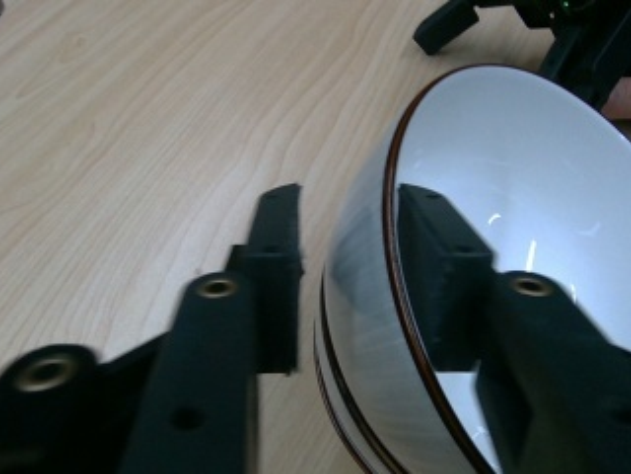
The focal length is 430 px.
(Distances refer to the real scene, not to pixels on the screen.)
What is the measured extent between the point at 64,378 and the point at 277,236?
4.5cm

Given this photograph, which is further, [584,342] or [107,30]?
[107,30]

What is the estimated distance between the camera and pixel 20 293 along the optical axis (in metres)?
0.220

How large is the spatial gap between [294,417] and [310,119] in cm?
17.8

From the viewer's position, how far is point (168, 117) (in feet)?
0.905

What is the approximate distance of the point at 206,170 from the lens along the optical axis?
256 millimetres

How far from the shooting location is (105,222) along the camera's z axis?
0.787ft

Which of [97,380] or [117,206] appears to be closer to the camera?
[97,380]

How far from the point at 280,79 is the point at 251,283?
0.794 ft

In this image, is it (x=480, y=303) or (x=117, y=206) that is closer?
(x=480, y=303)

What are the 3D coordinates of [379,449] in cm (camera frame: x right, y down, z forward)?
(1.6, 5.3, 10.6)

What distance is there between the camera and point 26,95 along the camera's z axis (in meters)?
0.285

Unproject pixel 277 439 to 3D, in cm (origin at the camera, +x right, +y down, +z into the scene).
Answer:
(-1.7, 8.9, 18.8)

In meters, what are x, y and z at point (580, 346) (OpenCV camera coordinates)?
(0.039, 0.016, 0.062)

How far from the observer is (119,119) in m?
0.275

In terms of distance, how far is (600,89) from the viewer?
0.685 feet

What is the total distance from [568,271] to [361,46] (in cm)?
21.6

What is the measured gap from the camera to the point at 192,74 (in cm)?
29.4

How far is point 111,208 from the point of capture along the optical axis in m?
0.244

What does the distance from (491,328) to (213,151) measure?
0.220 metres

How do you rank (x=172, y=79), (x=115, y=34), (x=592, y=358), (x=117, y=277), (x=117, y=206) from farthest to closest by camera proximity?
(x=115, y=34)
(x=172, y=79)
(x=117, y=206)
(x=117, y=277)
(x=592, y=358)

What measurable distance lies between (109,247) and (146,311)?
1.75 inches

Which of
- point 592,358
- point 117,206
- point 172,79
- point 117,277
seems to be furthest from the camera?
point 172,79
